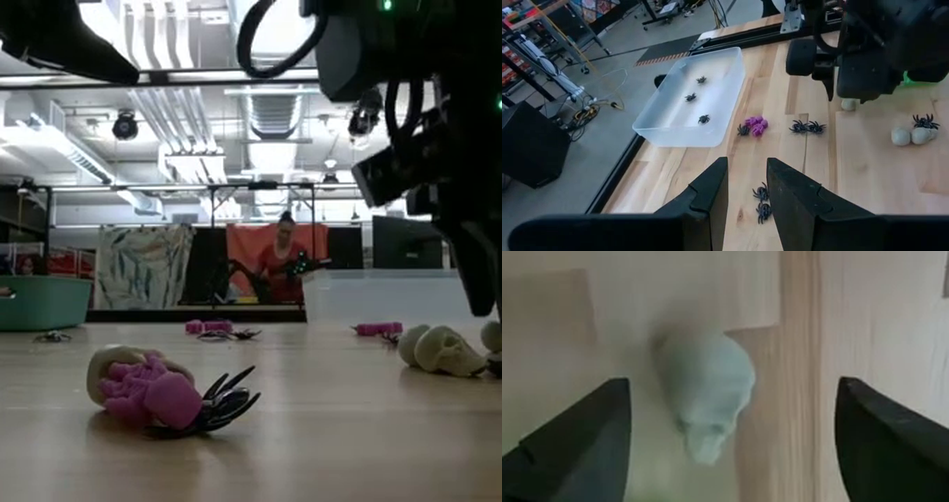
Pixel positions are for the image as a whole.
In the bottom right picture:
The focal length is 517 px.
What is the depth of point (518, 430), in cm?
12.3
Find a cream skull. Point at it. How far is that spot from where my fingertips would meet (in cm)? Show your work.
Where the fingertips would meet: at (745, 410), depth: about 10.9 cm
Cream skull: at (706, 389), depth: about 11.8 cm
Ahead = object depth - fingertip depth = 11.8 - 10.9 = 0.9 cm
Right of the fingertips: about -0.8 cm
Down from the fingertips: about -0.3 cm
Distance = sqrt(ahead^2 + right^2 + down^2) = sqrt(0.9^2 + (-0.8)^2 + (-0.3)^2) = 1.2 cm
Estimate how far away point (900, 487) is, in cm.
8.0
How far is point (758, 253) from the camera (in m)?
0.116
